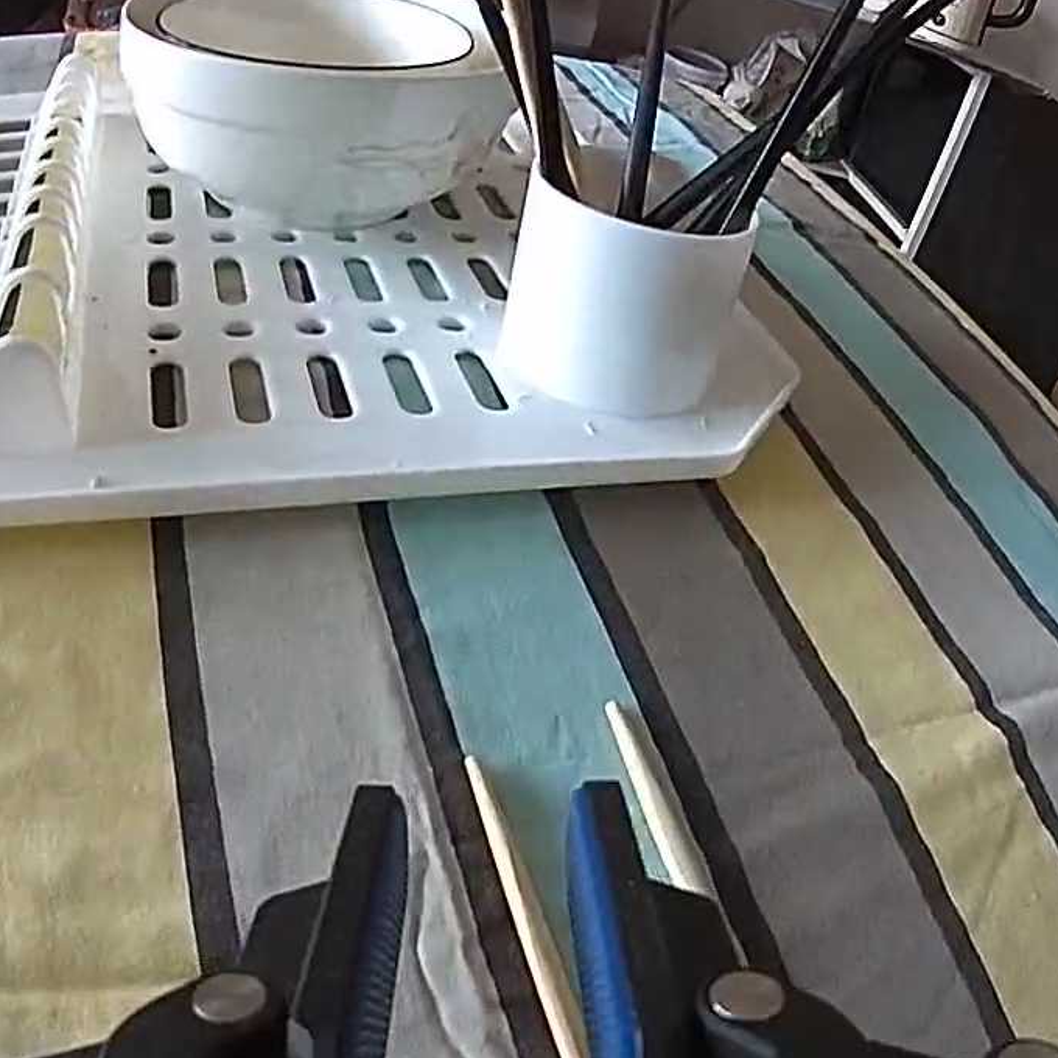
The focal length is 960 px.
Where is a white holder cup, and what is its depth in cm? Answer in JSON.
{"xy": [620, 313], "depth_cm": 25.3}
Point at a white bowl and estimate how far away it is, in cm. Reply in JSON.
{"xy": [325, 95], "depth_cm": 26.4}
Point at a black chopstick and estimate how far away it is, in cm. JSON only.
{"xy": [646, 139], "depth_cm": 27.6}
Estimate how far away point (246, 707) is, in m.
0.195
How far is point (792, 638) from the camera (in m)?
0.243
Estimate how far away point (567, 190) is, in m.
0.255
